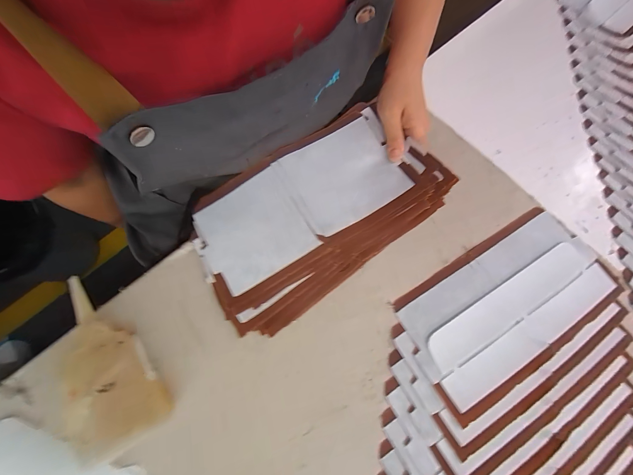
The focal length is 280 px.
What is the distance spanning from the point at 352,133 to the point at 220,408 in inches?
12.55

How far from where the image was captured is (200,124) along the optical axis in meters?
0.19

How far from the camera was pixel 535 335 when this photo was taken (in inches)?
11.12

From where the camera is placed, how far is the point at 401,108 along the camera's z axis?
299 millimetres

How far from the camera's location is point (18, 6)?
11.7 cm

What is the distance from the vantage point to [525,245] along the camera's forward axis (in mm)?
320

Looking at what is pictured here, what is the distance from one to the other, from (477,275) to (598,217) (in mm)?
182

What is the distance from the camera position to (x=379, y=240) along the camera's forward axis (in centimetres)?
30.3

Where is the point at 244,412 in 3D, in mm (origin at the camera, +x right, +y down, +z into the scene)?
(-68, 167, 262)

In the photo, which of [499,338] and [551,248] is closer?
[499,338]

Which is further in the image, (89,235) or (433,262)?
(89,235)

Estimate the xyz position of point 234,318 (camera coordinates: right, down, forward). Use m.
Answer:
(-0.083, 0.082, 0.279)

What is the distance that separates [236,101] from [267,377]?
9.58 inches

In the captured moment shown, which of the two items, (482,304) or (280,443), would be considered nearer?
(280,443)

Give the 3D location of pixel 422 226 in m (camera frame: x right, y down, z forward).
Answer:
(0.126, -0.013, 0.330)

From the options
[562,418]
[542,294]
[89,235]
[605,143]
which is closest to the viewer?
[562,418]

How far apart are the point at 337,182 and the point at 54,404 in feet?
1.17

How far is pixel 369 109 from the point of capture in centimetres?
32.7

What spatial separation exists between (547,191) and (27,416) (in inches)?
24.21

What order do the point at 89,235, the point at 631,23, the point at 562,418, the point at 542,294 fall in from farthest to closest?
the point at 89,235
the point at 631,23
the point at 542,294
the point at 562,418

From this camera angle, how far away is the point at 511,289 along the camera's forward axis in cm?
30.0

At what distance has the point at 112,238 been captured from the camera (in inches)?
42.81

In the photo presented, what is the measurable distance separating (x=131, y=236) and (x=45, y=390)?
0.23 m
